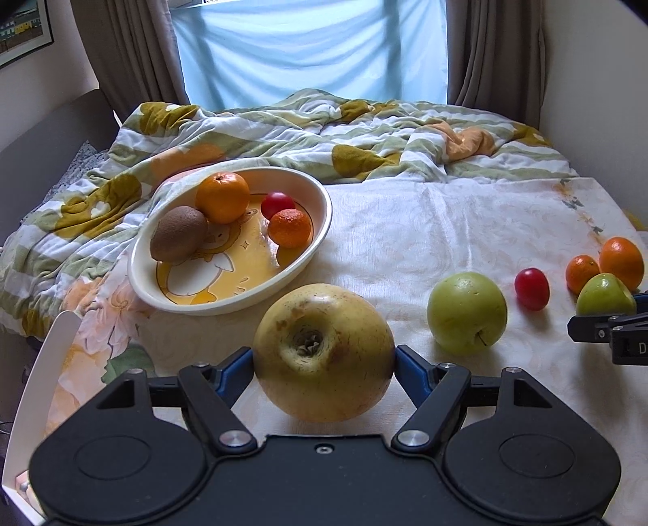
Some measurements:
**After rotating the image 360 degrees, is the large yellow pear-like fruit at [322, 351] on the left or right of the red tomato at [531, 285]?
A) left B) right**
A)

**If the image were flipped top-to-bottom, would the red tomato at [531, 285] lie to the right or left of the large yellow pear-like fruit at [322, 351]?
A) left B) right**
B)

